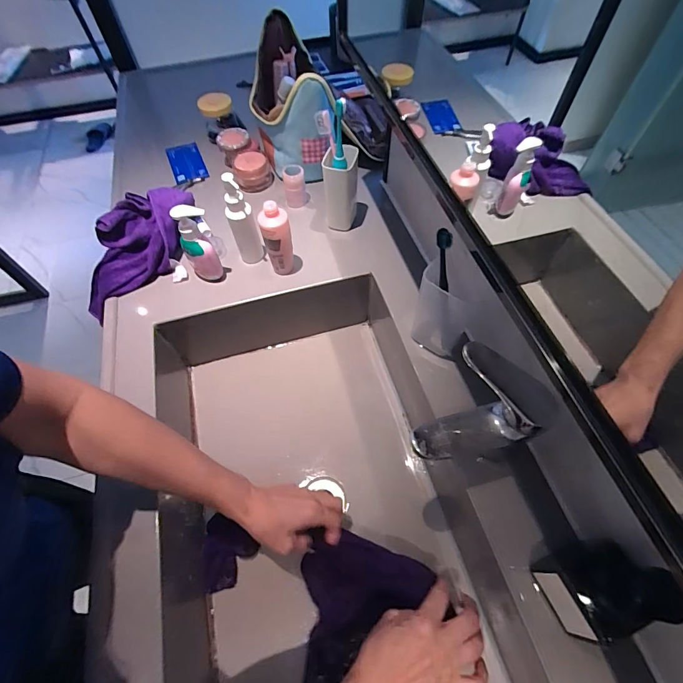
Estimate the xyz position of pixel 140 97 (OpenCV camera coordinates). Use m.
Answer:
(-0.666, -0.809, 1.236)

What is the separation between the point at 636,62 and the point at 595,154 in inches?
16.63

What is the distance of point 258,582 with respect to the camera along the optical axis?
0.53 m

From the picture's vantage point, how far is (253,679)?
0.48 m

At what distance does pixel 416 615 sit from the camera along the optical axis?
386 mm

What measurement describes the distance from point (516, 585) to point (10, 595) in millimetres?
481

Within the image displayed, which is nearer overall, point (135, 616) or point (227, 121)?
point (135, 616)

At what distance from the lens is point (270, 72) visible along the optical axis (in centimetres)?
77.3

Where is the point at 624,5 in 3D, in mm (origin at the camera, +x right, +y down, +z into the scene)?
(1011, -1198, 1330)

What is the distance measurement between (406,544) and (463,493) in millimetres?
114

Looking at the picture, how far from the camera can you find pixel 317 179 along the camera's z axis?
75.6cm

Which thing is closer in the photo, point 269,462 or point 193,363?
point 269,462

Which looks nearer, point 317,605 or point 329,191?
point 317,605

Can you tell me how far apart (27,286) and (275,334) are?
149.9 cm

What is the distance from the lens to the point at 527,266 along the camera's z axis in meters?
0.75

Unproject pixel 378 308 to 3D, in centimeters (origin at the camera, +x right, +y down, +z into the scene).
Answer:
(7.2, -6.5, 72.0)

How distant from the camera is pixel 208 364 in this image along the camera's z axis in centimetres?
71.3

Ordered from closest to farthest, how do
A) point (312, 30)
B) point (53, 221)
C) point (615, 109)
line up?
point (312, 30), point (615, 109), point (53, 221)

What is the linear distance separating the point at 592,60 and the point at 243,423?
6.227 feet

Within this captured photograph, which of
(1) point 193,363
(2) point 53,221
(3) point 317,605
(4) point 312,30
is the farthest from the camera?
(2) point 53,221

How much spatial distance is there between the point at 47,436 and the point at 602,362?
0.84 metres

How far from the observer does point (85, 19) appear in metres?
1.65

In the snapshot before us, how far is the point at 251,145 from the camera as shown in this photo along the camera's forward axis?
76.2 centimetres
